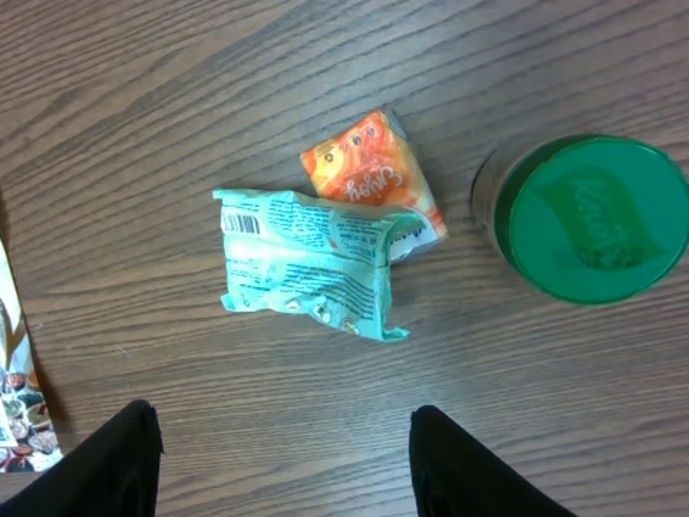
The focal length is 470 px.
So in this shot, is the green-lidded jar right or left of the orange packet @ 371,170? right
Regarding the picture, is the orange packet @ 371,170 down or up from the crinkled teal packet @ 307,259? up
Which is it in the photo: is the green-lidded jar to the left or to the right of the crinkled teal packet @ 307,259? right
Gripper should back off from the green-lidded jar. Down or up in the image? down
